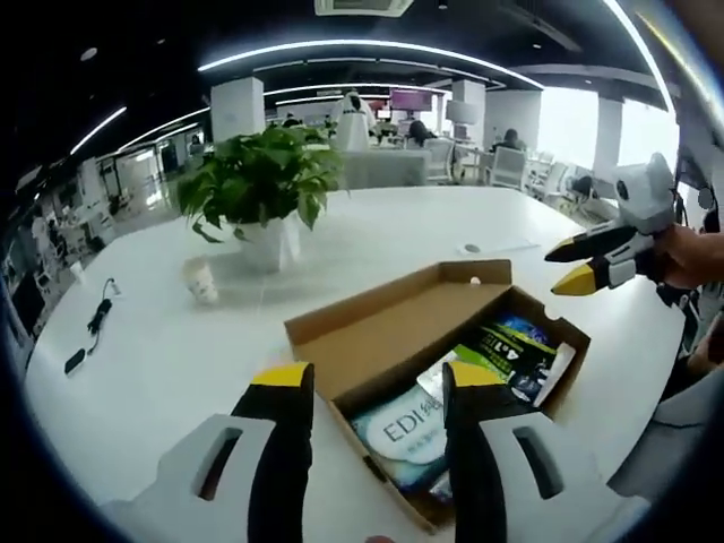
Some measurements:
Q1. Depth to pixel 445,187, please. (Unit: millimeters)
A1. 1085 millimeters

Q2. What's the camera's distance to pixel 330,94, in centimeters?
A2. 527.8 centimeters

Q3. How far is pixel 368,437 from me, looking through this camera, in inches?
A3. 6.9 inches

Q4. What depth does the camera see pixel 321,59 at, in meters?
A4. 3.749 meters

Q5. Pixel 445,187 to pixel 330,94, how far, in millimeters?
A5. 6101 millimeters

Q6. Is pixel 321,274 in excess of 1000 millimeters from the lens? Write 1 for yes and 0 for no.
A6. 0

